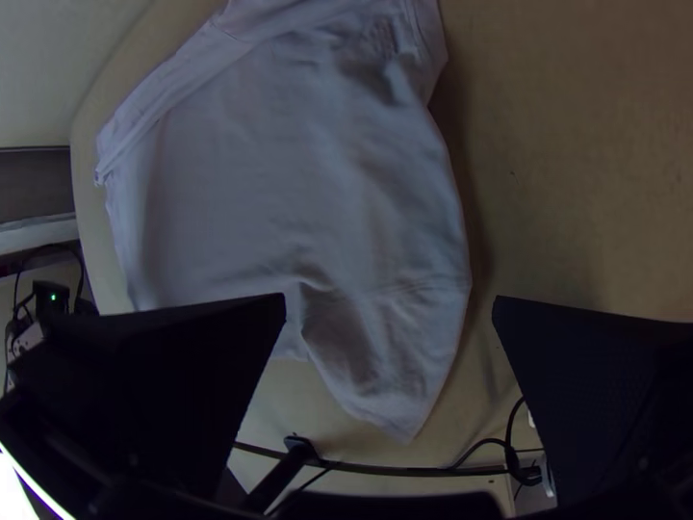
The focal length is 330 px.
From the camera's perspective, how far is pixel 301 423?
38.6 cm

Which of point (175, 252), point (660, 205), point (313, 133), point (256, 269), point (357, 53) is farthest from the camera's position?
point (175, 252)

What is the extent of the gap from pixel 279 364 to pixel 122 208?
15.14 inches

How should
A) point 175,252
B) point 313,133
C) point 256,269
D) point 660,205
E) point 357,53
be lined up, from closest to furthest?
point 660,205 → point 357,53 → point 313,133 → point 256,269 → point 175,252

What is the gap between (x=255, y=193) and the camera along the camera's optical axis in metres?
0.325

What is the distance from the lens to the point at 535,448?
0.849 ft

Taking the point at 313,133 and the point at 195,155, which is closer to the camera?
the point at 313,133

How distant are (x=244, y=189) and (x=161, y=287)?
25.1 centimetres

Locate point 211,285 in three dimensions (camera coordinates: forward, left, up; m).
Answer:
(0.390, 0.169, -0.035)

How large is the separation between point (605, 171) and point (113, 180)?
0.690m

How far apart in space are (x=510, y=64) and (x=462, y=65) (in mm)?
38

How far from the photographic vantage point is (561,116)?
188mm

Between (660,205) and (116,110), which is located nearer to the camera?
(660,205)

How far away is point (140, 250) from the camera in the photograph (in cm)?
46.8

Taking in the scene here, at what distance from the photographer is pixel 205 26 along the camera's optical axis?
28.1cm

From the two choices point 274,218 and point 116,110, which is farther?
point 116,110

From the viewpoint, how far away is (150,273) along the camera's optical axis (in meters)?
0.464

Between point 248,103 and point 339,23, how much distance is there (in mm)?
124

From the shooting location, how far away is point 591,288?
207mm

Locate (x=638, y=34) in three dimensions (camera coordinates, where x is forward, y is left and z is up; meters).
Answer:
(0.133, -0.225, 0.172)

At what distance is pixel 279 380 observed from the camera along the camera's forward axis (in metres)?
0.380

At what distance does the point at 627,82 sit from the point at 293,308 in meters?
0.362

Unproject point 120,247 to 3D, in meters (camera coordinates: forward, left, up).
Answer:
(0.505, 0.417, 0.009)
